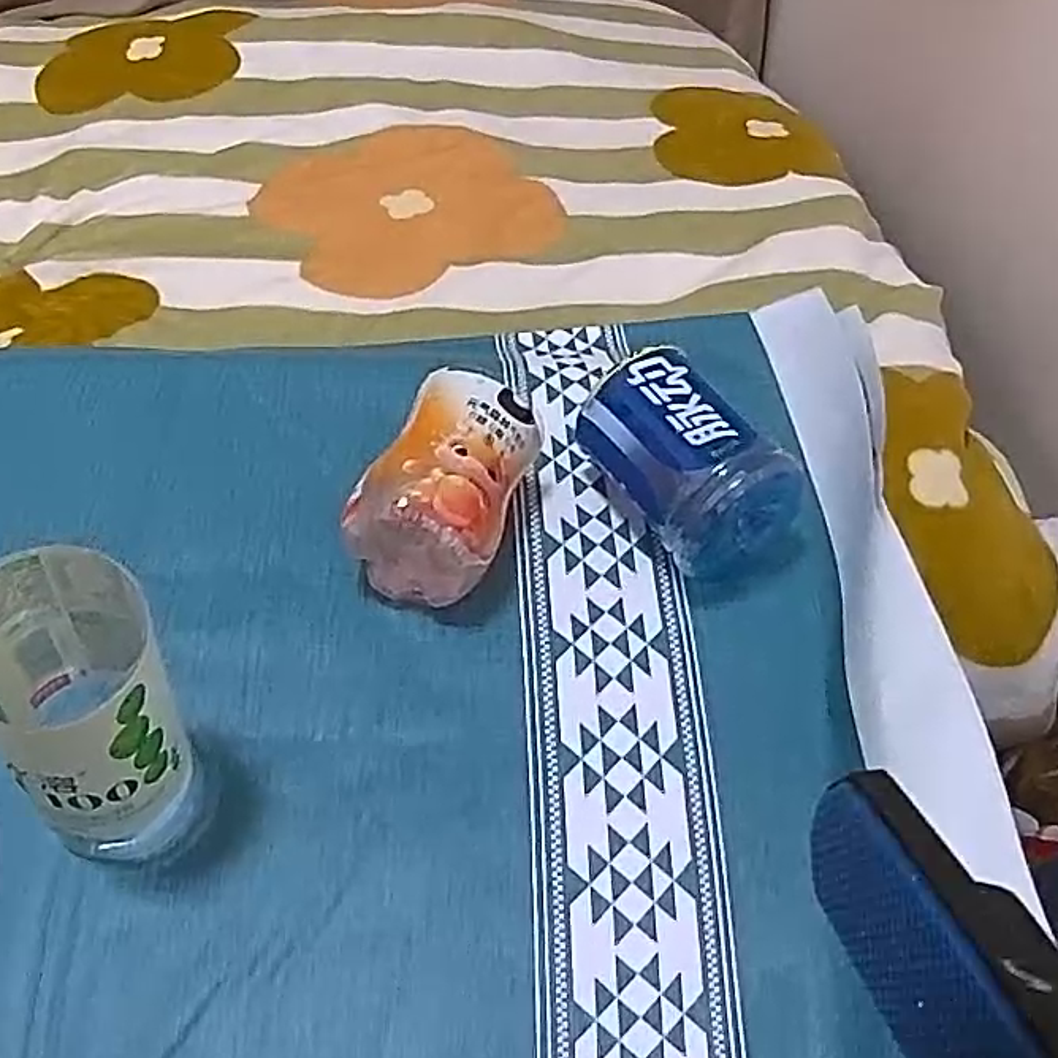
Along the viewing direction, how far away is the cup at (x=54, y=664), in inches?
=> About 12.1 in from the camera.
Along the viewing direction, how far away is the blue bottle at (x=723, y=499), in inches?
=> About 14.2 in from the camera.
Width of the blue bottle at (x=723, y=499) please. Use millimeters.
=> Looks like 60 mm.
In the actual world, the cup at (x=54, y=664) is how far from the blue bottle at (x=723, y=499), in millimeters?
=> My estimate is 251 mm.
